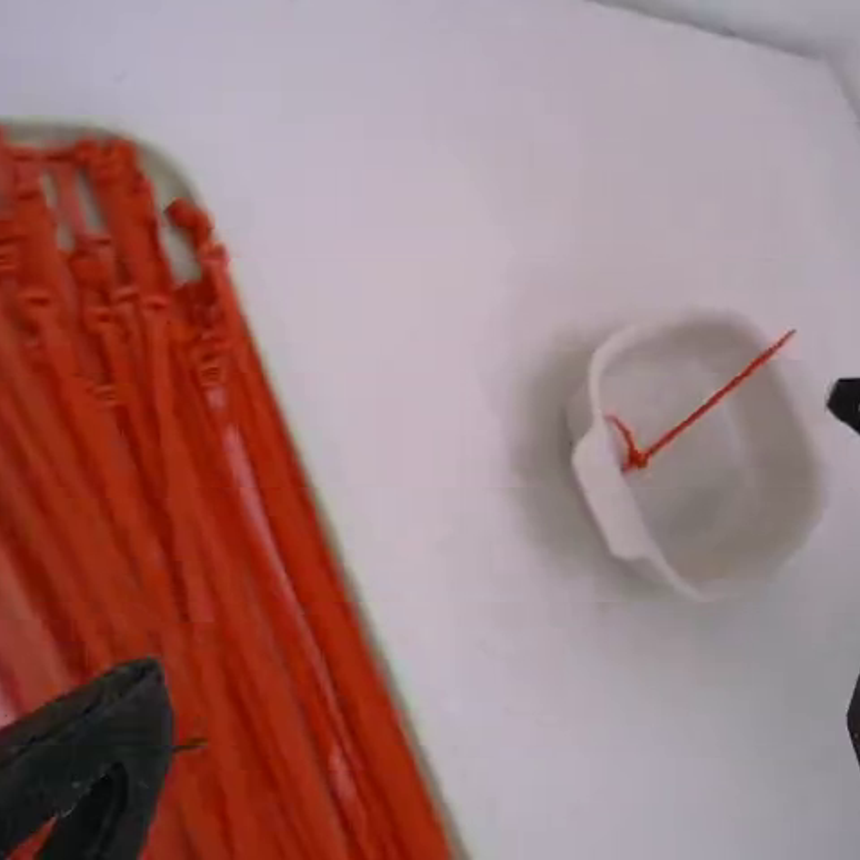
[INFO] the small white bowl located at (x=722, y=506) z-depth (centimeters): 42.4
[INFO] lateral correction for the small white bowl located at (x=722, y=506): right
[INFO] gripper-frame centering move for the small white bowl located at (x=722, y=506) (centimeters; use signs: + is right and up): [12.9, -15.2]
